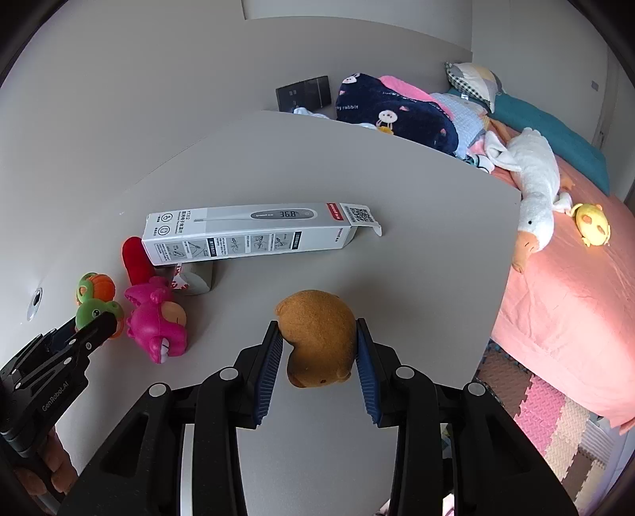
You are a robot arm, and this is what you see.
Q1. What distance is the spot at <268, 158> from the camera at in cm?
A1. 28.7

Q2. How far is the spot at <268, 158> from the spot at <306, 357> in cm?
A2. 26.6

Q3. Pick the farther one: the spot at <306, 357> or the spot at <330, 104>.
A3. spot at <330, 104>

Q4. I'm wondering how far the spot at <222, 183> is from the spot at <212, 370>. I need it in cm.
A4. 21.1

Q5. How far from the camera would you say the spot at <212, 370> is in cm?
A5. 13.7

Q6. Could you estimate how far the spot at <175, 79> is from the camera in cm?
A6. 26.2

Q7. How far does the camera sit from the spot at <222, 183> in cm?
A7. 26.2

